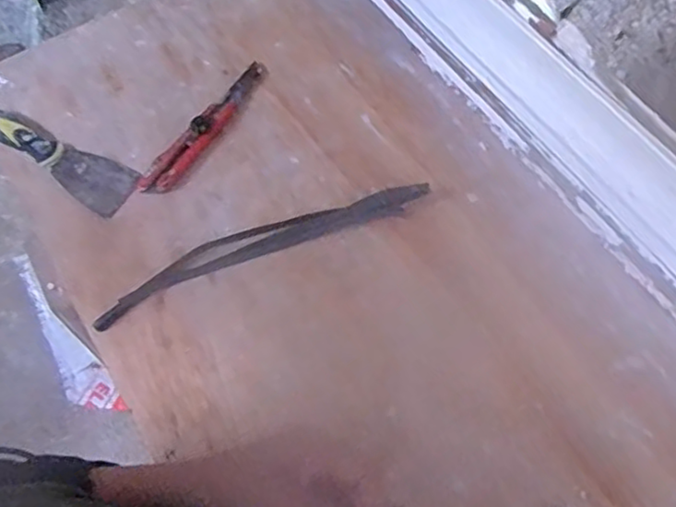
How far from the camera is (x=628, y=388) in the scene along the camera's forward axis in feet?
1.90

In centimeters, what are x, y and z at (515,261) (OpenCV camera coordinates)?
(16.5, 0.7, 62.8)

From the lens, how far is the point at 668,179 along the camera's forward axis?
0.60 m

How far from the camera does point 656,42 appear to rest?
1795mm

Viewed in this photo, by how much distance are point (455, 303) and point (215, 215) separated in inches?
9.66

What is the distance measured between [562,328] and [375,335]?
164 millimetres

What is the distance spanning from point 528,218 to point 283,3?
38.4 centimetres

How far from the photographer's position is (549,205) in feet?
2.19

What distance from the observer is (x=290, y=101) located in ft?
2.37

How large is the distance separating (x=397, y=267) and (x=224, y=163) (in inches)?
8.29

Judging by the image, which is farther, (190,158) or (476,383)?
(190,158)

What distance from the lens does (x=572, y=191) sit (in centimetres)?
62.2

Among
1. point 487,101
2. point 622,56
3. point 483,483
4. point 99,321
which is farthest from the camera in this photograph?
point 622,56

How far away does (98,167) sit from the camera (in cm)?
66.3

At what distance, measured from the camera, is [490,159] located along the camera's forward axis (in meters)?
0.69

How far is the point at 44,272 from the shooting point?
652 mm

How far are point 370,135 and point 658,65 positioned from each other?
138.0 centimetres

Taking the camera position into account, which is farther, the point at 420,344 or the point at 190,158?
the point at 190,158

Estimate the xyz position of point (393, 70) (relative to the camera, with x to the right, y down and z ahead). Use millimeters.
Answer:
(61, -203, 745)

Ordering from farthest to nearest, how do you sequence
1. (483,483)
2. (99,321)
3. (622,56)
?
(622,56), (99,321), (483,483)

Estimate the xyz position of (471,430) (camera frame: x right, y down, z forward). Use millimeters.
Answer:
(109, 145, 549)

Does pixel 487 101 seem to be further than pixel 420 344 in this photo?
Yes

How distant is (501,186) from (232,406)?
34.0cm
